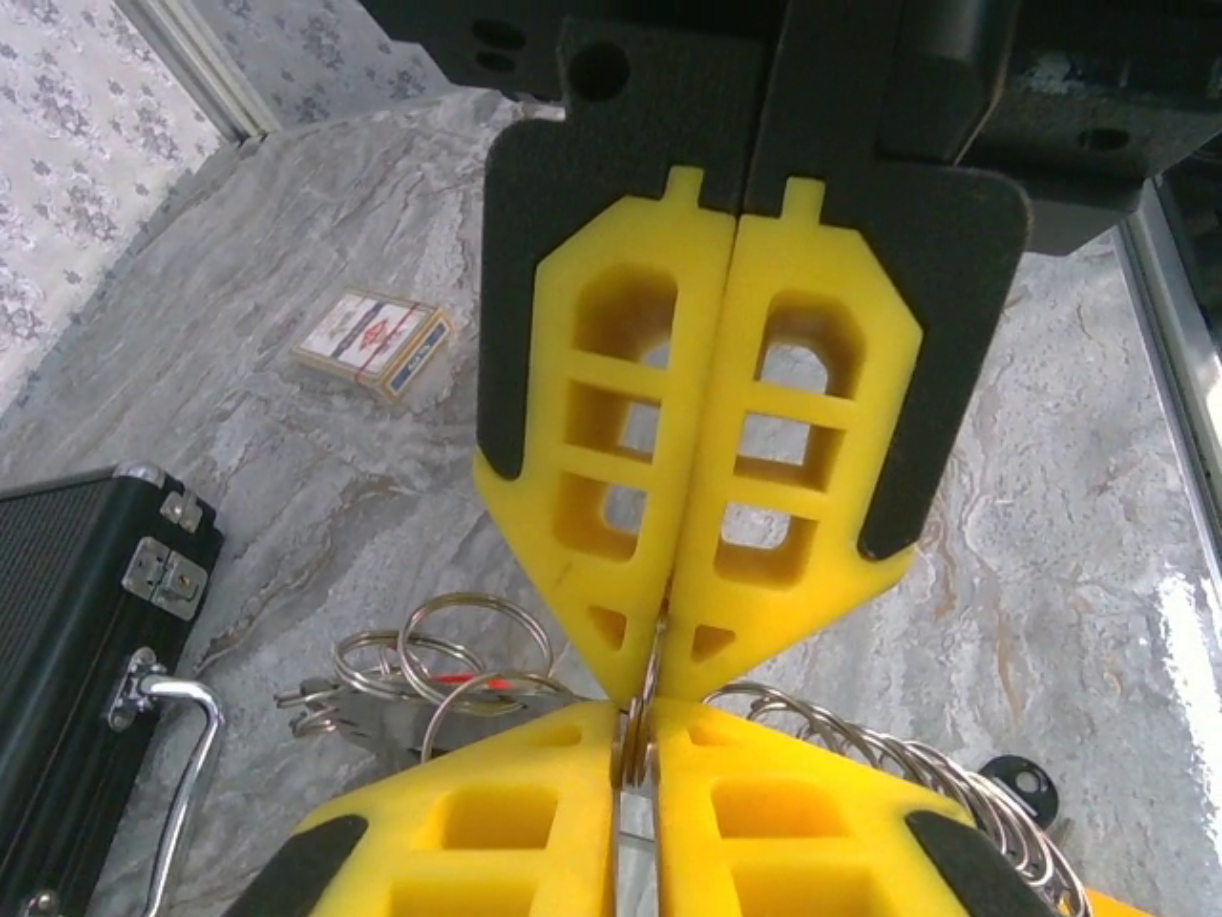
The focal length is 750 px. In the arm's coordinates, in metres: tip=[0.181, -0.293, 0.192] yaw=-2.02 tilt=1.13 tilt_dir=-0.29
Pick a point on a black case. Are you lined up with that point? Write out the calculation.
Black case: at (73, 629)
Spot straight below the gripper: (818, 916)
Gap right in the image ≈ -0.280 m
Gap up in the image ≈ 0.102 m
Image right, in the arm's axes = (cos(yaw), sin(yaw)) = (cos(-2.02), sin(-2.02)) = (-0.434, -0.901)
Image up, in the arm's axes = (-sin(yaw), cos(yaw)) = (0.901, -0.434)
Move = gap right × image right + gap up × image up = -0.280 × (-0.434, -0.901) + 0.102 × (0.901, -0.434) = (0.213, 0.208) m
Goal = tip + move = (0.181, -0.293) + (0.213, 0.208) = (0.394, -0.085) m
Length of the move = √(0.213² + 0.208²) = 0.298 m
Lined up (within 0.02 m)? 0.298 ≥ 0.02, so no
